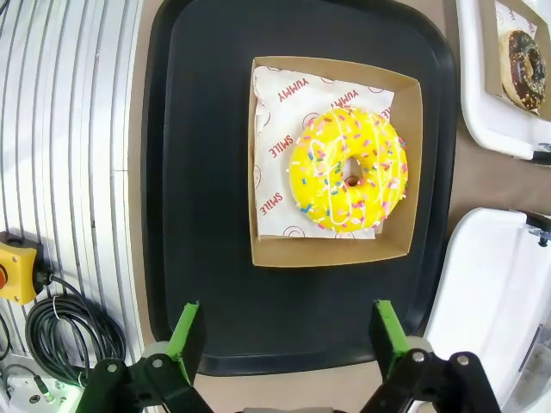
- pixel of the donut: x=349, y=170
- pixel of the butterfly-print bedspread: no butterfly-print bedspread in this image
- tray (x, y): x=202, y=172
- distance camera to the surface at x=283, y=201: 23.9 cm
